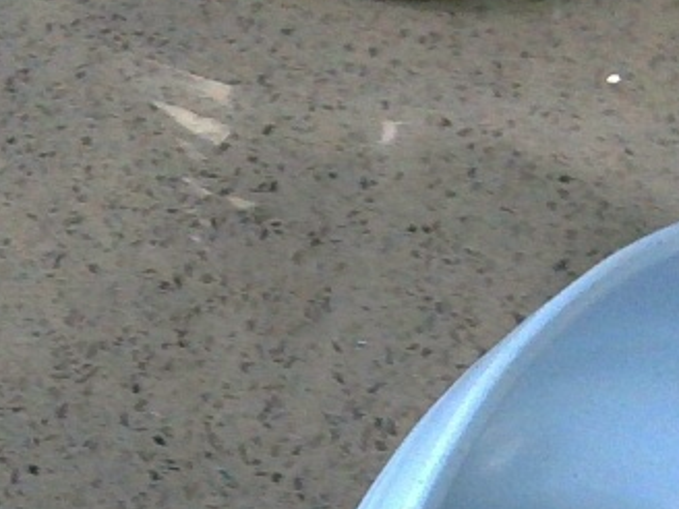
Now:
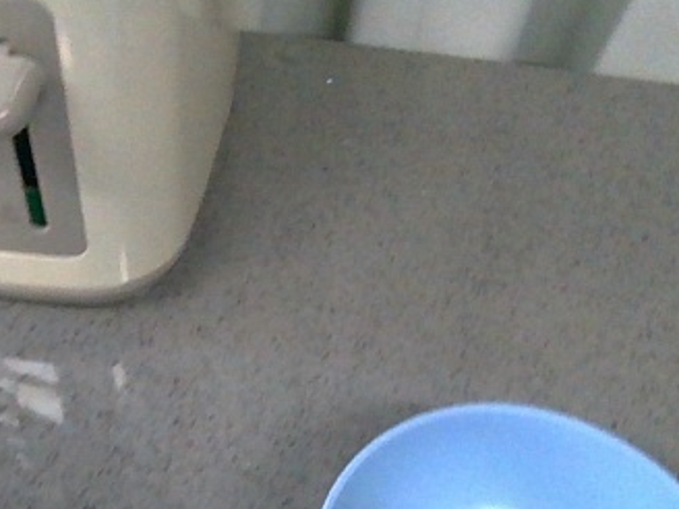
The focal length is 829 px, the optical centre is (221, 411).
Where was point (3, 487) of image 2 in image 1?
[227, 345]
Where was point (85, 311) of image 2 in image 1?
[394, 3]
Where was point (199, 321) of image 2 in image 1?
[615, 52]
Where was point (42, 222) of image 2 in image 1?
out of view
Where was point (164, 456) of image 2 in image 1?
hidden
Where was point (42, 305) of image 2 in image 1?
out of view
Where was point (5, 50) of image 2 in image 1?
out of view
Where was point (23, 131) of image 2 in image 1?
out of view
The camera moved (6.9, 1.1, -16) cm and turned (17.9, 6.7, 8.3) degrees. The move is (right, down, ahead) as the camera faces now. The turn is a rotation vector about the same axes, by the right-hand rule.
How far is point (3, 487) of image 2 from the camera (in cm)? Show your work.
In image 1: (227, 345)
Lens distortion: small
With the camera's turn undone = (227, 345) rotated by (-17.9, -6.7, -8.3) degrees = (138, 615)
Parallax in x = 138 - 3 = 135 px
Pixels from centre = 138 - 221 = -83 px
Depth = (focal length * move right - pixels from centre * move ahead) / parallax = (829 * 6.9 - (-83) * (-16)) / 135 = (5720.1 - 1328) / 135 = 4392.1 / 135 = 32.5 cm
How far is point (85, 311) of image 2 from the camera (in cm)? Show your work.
In image 1: (394, 3)
Lens distortion: small
With the camera's turn undone = (394, 3) rotated by (-17.9, -6.7, -8.3) degrees = (247, 281)
Parallax in x = 247 - 85 = 162 px
Pixels from centre = 247 - 221 = 26 px
Depth = (focal length * move right - pixels from centre * move ahead) / parallax = (829 * 6.9 - 26 * (-16)) / 162 = (5720.1 - (-416)) / 162 = 6136.1 / 162 = 37.9 cm
